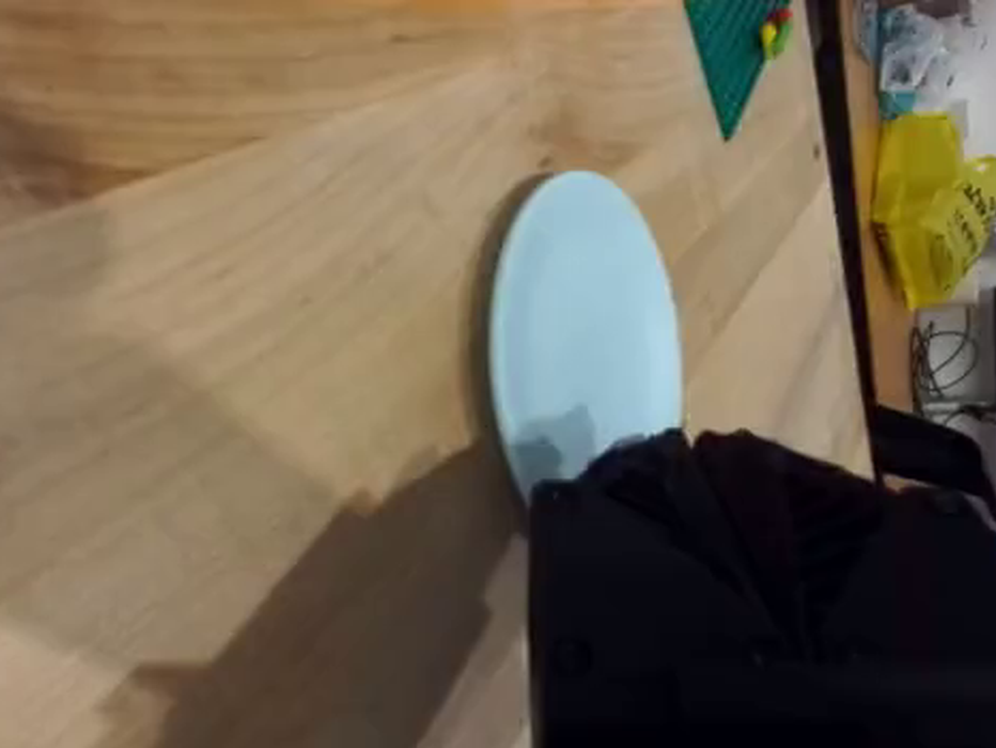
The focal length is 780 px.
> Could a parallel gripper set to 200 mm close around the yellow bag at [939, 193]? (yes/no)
No.
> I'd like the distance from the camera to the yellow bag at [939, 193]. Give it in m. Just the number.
1.53
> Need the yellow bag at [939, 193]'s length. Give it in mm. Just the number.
376
